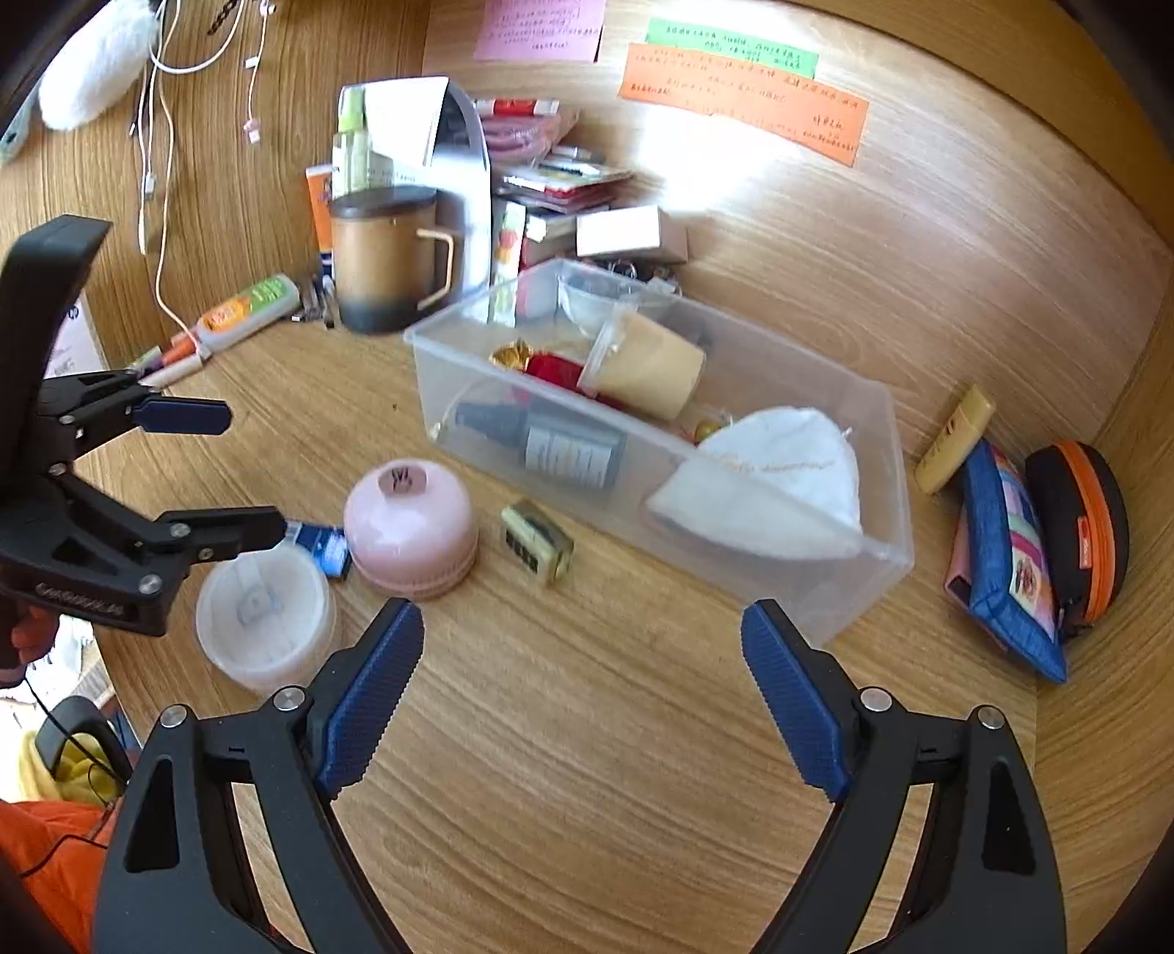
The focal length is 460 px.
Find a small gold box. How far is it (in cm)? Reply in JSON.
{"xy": [536, 544], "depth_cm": 19.5}
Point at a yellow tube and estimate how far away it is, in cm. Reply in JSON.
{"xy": [954, 441], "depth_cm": 26.7}
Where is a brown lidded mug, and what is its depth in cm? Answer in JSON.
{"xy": [386, 257], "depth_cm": 28.9}
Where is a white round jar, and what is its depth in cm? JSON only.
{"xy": [261, 617], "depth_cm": 14.0}
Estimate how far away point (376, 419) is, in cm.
26.9
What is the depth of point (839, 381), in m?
0.260
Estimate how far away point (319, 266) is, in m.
0.402
